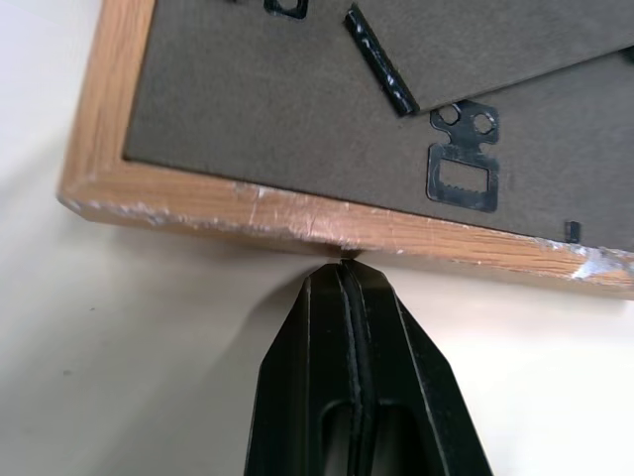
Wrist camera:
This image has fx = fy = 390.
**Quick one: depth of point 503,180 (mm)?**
98 millimetres

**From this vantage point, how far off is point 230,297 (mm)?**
102 millimetres

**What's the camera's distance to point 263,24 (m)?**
0.084 metres

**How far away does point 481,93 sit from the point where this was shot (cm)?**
10.0 centimetres

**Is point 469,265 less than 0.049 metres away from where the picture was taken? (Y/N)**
N

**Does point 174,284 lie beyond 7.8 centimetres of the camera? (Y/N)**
Y

